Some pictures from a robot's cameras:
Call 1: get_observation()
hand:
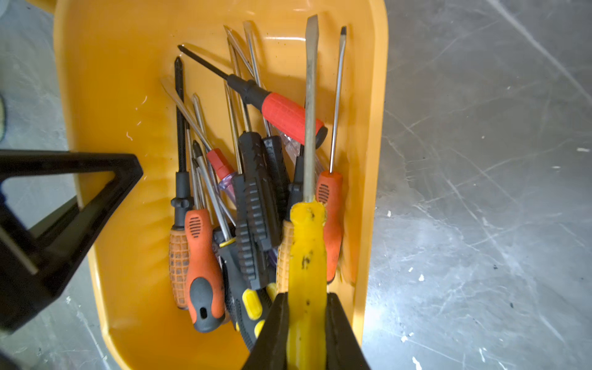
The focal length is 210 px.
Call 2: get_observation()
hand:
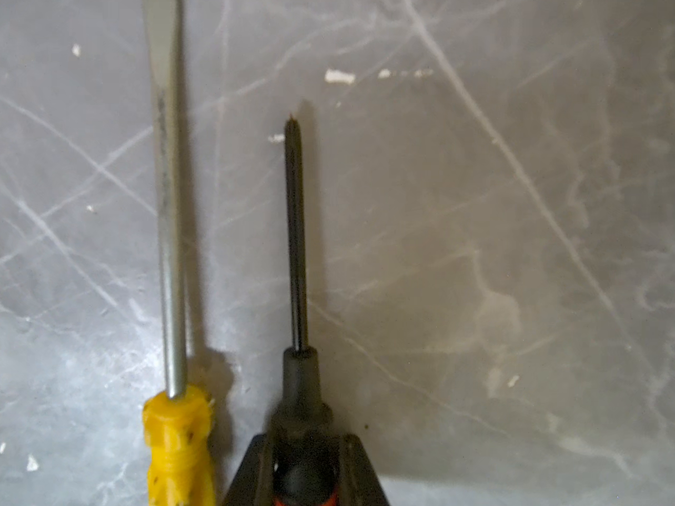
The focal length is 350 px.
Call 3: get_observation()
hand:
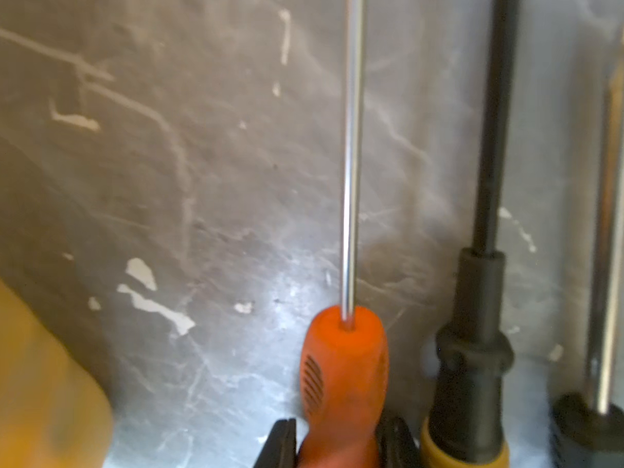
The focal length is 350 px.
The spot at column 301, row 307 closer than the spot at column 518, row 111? no
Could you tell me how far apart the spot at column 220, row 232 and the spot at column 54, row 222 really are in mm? They're about 49 millimetres apart.
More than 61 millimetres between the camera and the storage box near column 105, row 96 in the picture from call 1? yes
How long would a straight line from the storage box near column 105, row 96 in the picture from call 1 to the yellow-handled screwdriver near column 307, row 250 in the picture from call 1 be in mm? Just about 160 millimetres.
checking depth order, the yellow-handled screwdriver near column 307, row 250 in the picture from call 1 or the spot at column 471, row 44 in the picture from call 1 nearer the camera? The yellow-handled screwdriver near column 307, row 250 in the picture from call 1 is closer.
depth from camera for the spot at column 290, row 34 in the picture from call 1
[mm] Close to 159 millimetres.
